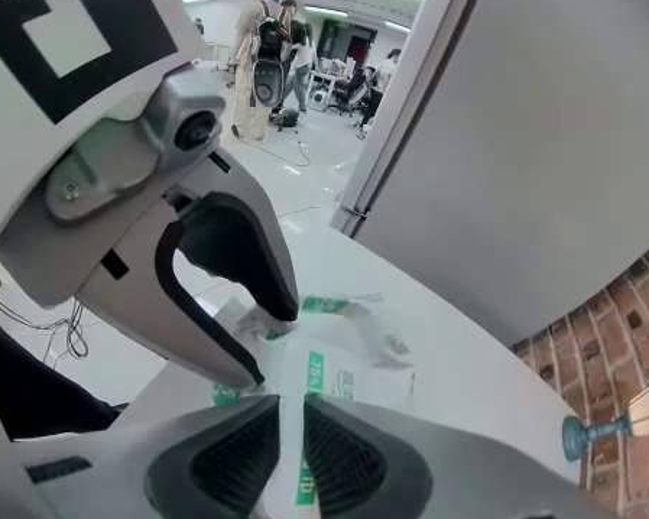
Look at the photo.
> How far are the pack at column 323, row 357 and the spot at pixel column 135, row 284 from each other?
4 inches
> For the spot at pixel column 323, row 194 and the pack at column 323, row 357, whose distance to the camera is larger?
the spot at pixel column 323, row 194
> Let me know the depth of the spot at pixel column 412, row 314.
9 inches
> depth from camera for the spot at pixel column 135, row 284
3 inches
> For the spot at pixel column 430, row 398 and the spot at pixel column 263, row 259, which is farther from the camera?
the spot at pixel column 430, row 398
